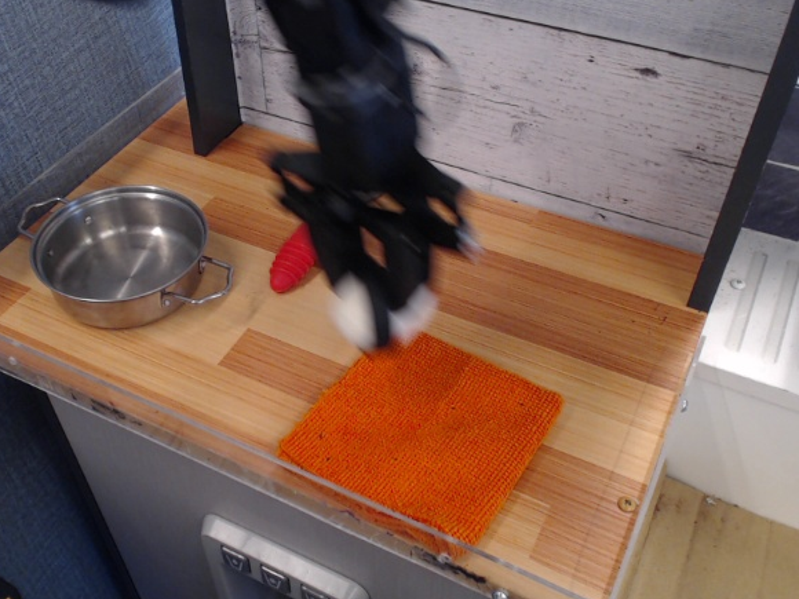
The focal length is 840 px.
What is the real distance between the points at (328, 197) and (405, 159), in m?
0.042
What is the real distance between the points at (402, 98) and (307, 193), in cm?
6.4
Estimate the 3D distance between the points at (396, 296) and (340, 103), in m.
0.098
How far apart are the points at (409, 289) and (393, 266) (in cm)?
1.5
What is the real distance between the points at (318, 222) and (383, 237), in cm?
3.5
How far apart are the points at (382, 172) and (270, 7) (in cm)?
8.1
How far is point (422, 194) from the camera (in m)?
0.346
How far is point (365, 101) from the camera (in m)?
0.337
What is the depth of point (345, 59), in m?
0.324
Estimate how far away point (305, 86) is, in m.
0.337
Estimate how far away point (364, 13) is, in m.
0.323
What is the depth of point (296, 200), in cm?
39.8
